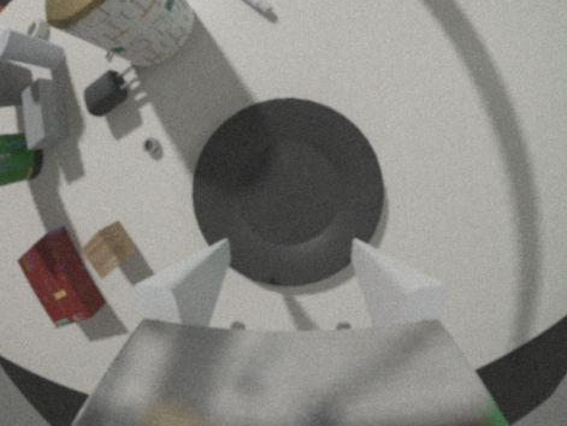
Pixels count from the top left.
**The plug at column 107, row 92 further away than the cube at column 108, row 248?**
No.

**Quick one: depth of the can at column 124, row 6, in mm? Use a full sentence.**
Seen from the camera, the can at column 124, row 6 lies at a depth of 90 mm.

**From the camera, how far is the nut at column 154, row 145, in mm? Use a full sentence.**
The nut at column 154, row 145 appears at a camera distance of 191 mm.

**From this vantage point, how far off is the block at column 45, row 113, in mm? Use a full sentence.**
The camera is separated from the block at column 45, row 113 by 155 mm.

**Straight-line distance, the spot at column 417, row 122 to the plate at column 288, row 190, in mm? Use a full sentence.**
Taking depth into account, the spot at column 417, row 122 and the plate at column 288, row 190 are 128 mm apart.

**need distance the can at column 124, row 6 to the nut at column 154, row 145
I need it in mm. Use a full sentence.**
Taking depth into account, the can at column 124, row 6 and the nut at column 154, row 145 are 118 mm apart.

**Guess how far the spot at column 531, row 256 is from the lens. I need it in mm. Use a full sentence.**
From the lens, the spot at column 531, row 256 is about 229 mm away.

